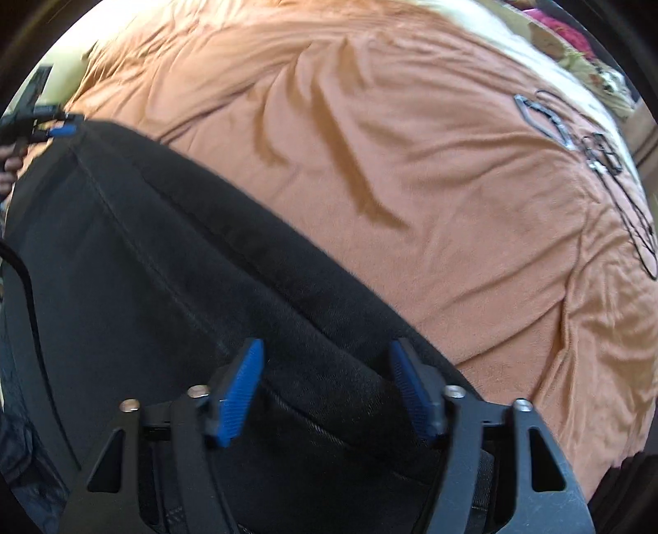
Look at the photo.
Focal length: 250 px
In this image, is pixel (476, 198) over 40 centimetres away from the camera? no
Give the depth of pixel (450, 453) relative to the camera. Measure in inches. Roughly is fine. 2 inches
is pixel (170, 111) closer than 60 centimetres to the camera yes
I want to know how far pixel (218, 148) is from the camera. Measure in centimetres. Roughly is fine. 23 centimetres
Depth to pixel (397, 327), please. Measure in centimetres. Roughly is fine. 11 centimetres
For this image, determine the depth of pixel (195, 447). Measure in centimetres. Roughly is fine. 5 centimetres
